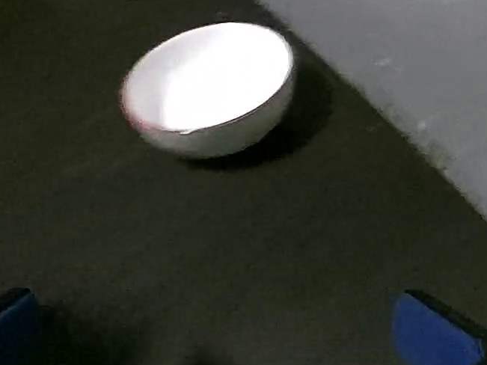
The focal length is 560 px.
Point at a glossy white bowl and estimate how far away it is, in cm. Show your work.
Position in the image: (210, 89)
Edge pixels: (123, 111), (297, 74)
Apparent size = √((297 − 123)² + (111 − 74)²) = 178 px
Physical size ≈ 8.4 cm
Depth = focal length × physical size / apparent size = 560 × 8.4 / 178 = 26.4 cm
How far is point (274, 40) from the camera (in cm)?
27.2
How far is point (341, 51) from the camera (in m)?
0.289
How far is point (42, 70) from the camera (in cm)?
38.8
